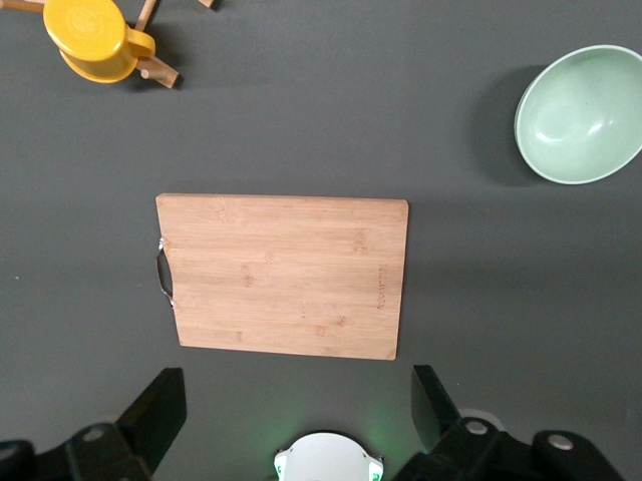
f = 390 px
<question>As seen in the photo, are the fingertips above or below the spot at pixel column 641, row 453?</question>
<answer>The fingertips appear above the spot at pixel column 641, row 453 in the photo.</answer>
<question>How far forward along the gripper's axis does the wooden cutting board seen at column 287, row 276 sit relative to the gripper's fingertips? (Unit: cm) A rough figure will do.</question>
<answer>Something like 37cm.</answer>
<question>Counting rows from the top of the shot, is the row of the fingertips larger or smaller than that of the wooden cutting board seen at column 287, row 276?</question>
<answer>The row number is larger for the fingertips.</answer>
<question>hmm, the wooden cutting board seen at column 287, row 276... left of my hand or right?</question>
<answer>Hmm, left.</answer>
